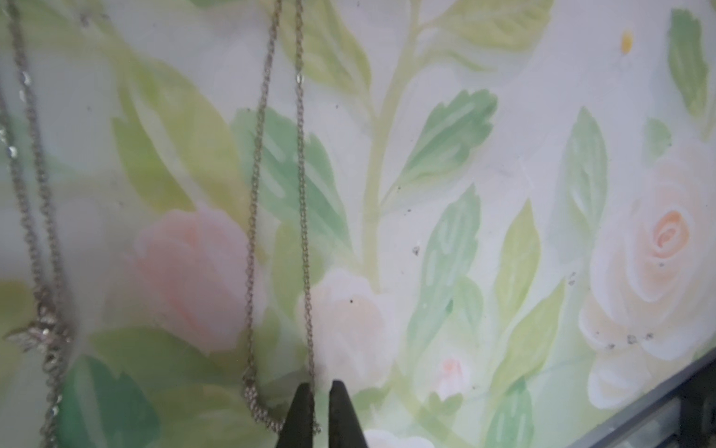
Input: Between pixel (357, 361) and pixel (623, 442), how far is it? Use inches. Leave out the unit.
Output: 7.1
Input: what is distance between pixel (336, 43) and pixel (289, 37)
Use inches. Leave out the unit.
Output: 0.6
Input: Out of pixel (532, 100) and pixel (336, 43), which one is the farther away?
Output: pixel (532, 100)
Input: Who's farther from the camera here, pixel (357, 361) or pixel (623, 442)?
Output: pixel (623, 442)
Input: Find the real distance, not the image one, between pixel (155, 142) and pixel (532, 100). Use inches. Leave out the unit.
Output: 5.1
